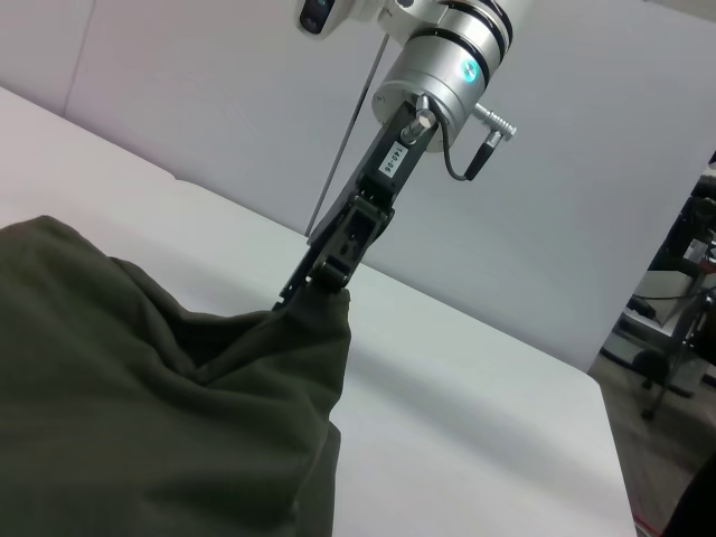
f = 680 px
Can you tell if the fabric at (x=168, y=425) is closer to the camera than the spot at pixel (x=173, y=210)? Yep.
What distance is there between the spot at pixel (x=570, y=318) and the fabric at (x=168, y=425)? Answer in cm. Tell me briefly. I'd say 58.1 cm.
I want to know how far the spot at pixel (x=421, y=217) is from the camera. Answer in cm. Tell me briefly. Around 84.2 cm.
How far from the camera would you say the spot at pixel (x=165, y=62) is? Answer in cm. Tell me briefly. Approximately 87.0 cm.
Checking: how far is the spot at pixel (x=538, y=192) from my camera right now? Answer in cm. Tell me briefly. It's roughly 80.4 cm from the lens.
i need the depth for the spot at pixel (x=427, y=303)
Answer in cm. Tell me briefly. 82.8 cm.
Report the depth value at the spot at pixel (x=570, y=318). Answer in cm. Tell me briefly. 83.1 cm, roughly.
Checking: how far is the spot at pixel (x=427, y=303) from the spot at pixel (x=173, y=210)? Answer in cm. Tell me briefly. They're about 31.7 cm apart.
